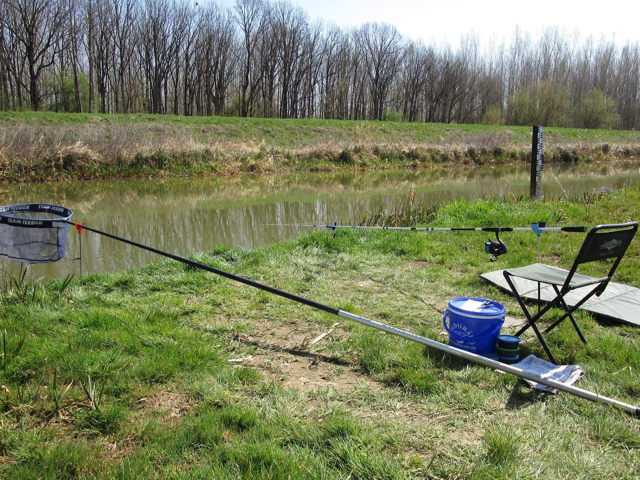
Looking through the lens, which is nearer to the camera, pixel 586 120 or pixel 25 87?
pixel 25 87

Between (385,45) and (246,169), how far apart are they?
3783cm

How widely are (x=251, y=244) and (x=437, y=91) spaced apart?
177 feet

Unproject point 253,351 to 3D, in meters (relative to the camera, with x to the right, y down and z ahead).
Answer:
(-0.52, 0.87, 4.03)

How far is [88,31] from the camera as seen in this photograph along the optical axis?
41723 millimetres

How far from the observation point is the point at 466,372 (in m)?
3.47

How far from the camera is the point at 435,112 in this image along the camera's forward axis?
58.5 meters

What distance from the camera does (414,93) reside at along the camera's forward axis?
56.1 meters

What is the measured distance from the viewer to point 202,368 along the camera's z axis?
3.60 metres

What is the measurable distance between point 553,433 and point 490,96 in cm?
6558

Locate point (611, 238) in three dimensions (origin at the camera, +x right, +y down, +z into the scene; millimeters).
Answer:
(2034, -12, 3481)

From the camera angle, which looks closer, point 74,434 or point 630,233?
point 74,434

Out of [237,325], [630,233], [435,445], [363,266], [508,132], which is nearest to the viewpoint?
[435,445]

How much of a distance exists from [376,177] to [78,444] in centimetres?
1969

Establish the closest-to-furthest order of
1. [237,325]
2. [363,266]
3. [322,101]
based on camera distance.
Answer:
1. [237,325]
2. [363,266]
3. [322,101]

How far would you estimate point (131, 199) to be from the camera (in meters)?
14.5

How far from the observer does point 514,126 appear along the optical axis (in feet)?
162

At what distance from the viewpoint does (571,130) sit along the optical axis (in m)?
43.9

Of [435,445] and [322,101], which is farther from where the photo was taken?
[322,101]

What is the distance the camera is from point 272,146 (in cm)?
2477

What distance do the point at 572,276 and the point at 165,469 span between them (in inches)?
118

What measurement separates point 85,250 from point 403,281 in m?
5.30

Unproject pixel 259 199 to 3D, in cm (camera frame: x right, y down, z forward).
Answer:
(-175, -119, 1505)
